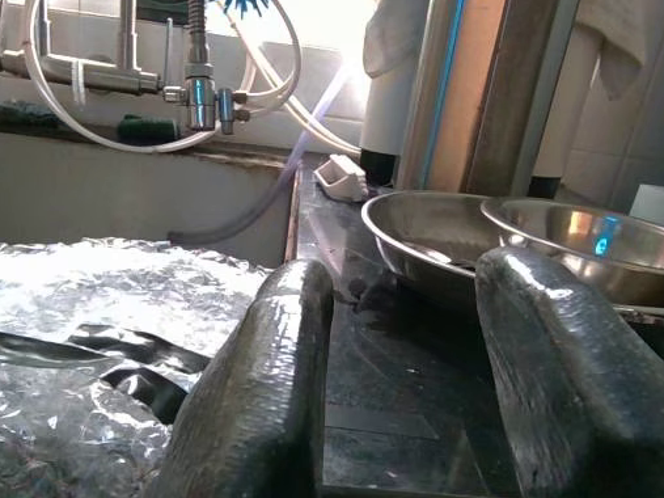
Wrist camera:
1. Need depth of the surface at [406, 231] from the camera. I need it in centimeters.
33.3 centimeters.
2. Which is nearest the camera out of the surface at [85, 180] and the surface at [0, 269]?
The surface at [0, 269].
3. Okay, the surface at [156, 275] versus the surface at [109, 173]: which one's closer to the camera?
The surface at [156, 275].
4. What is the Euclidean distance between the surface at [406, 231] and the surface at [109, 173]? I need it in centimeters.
39.3 centimeters.
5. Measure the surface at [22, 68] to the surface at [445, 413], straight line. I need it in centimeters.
58.1 centimeters.
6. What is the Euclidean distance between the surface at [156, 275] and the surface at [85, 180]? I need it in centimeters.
44.4 centimeters.
